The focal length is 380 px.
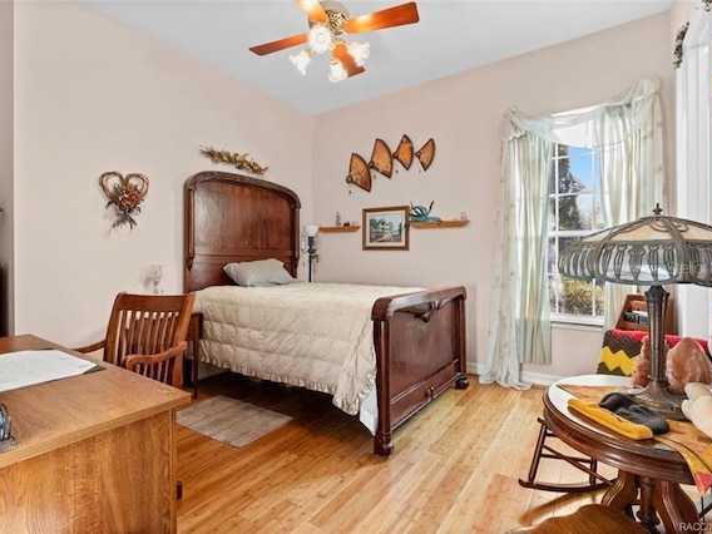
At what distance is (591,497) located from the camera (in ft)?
6.18

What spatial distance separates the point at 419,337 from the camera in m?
2.72

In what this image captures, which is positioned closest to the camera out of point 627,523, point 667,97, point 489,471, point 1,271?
point 627,523

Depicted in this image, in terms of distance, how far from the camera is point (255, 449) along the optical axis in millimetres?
2281

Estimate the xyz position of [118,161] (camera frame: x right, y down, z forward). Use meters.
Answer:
(-1.90, -0.85, 2.97)

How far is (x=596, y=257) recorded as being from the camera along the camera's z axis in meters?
1.16

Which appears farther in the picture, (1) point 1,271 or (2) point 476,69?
(2) point 476,69

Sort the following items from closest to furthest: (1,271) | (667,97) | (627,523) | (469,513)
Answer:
(627,523) < (469,513) < (1,271) < (667,97)

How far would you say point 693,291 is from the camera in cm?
241

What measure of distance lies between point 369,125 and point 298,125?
0.92 metres

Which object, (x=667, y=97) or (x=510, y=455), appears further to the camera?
(x=667, y=97)

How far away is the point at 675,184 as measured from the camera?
2898mm

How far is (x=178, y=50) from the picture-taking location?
335 cm

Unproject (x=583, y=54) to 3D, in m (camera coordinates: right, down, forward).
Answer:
(1.91, -1.79, 3.30)

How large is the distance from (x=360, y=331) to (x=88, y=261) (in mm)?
2136

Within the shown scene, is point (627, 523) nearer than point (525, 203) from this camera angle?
Yes

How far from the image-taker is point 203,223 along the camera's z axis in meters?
3.61

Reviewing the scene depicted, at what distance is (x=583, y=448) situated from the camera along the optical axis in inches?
41.0

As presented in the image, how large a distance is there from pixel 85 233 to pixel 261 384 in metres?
1.90

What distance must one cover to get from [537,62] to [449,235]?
1.71 m

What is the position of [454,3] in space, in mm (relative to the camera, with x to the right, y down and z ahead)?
(702, -1898, 2781)

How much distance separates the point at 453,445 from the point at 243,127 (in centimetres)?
356

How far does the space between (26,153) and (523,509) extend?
3.58 m
